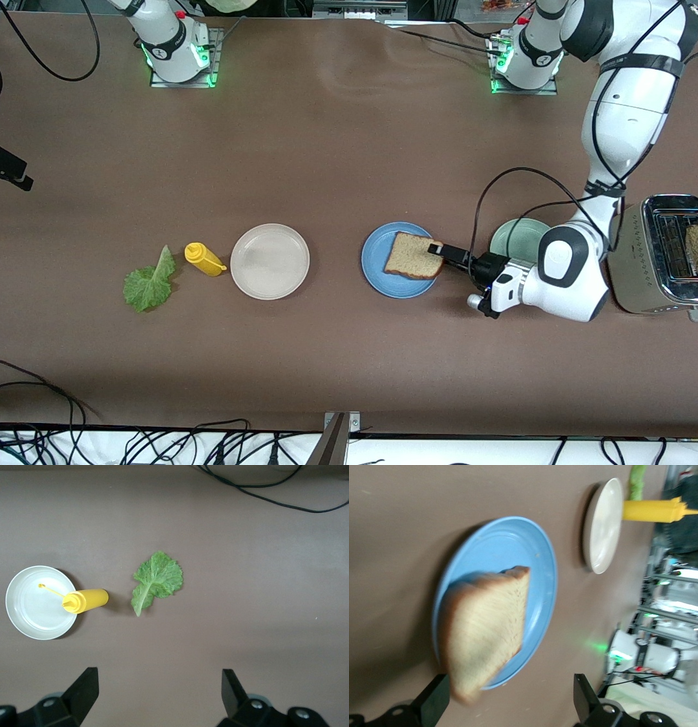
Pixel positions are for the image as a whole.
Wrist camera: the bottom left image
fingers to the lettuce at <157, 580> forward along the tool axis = 38.9 cm
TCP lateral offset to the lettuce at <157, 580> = 3.3 cm to the left
